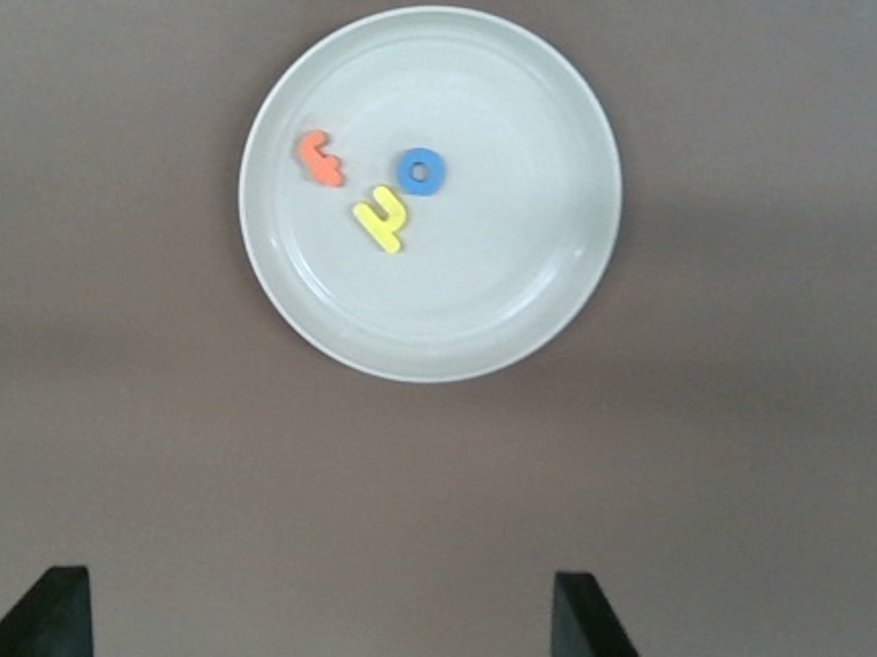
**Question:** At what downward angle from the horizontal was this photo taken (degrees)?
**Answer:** 71

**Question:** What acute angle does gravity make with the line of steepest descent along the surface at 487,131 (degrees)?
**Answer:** 88

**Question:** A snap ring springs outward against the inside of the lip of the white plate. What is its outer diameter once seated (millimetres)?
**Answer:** 188

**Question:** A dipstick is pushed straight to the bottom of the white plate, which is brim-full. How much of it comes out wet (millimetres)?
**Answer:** 20

